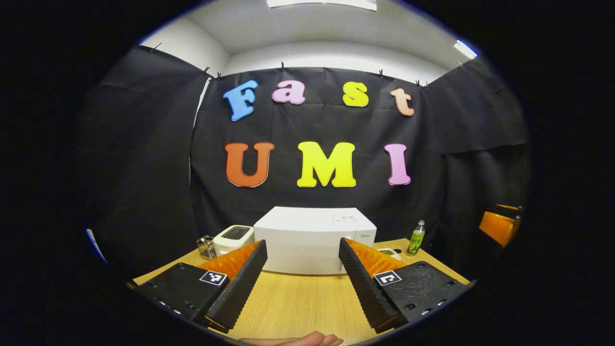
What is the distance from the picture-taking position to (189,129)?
28.93 inches

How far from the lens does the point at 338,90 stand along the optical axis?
874mm

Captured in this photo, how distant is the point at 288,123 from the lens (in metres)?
0.883

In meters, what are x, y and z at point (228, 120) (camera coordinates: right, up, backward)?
(-0.504, 0.405, -0.857)

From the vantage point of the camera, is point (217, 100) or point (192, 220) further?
point (217, 100)

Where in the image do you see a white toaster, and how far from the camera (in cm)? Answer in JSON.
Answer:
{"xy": [233, 239], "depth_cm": 45.7}

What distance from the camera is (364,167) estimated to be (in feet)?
2.821

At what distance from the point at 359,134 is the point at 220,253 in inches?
38.53

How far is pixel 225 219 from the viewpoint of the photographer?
826 mm

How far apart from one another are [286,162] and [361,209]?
534 millimetres

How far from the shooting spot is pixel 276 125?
87.9cm

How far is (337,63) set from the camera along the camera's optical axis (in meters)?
0.890

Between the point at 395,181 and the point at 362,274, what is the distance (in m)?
0.913

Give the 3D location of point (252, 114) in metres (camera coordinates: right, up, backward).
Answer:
(-0.340, 0.446, -0.872)

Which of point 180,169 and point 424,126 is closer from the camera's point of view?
point 180,169

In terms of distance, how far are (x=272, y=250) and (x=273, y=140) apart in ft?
2.231

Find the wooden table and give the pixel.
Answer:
[298,302]

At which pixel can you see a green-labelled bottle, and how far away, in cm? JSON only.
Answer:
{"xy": [416, 238], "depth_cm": 48.4}

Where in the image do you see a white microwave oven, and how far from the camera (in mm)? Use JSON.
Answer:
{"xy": [312, 240], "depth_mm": 438}

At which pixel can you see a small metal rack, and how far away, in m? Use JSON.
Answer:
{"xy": [206, 246], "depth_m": 0.458}

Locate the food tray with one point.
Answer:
(390, 252)
